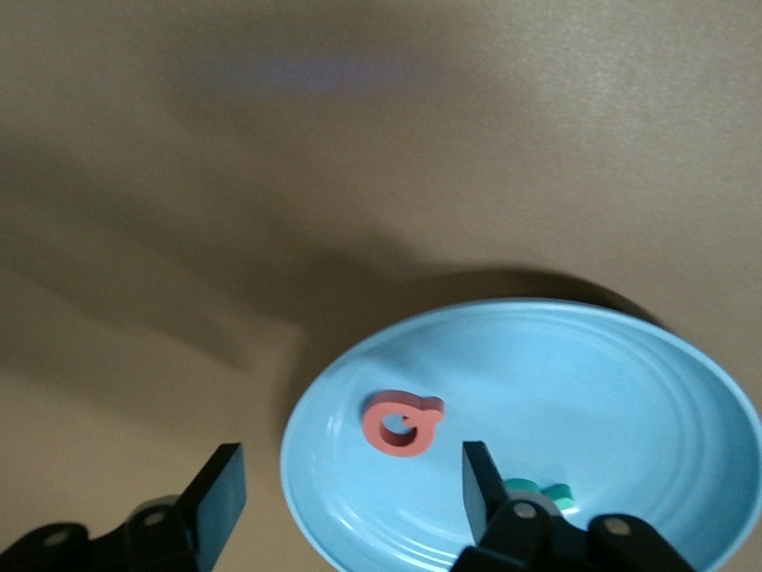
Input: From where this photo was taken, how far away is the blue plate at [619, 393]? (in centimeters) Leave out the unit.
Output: 18.8
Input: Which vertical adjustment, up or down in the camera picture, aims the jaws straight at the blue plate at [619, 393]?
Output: up
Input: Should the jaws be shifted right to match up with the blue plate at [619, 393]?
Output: Yes
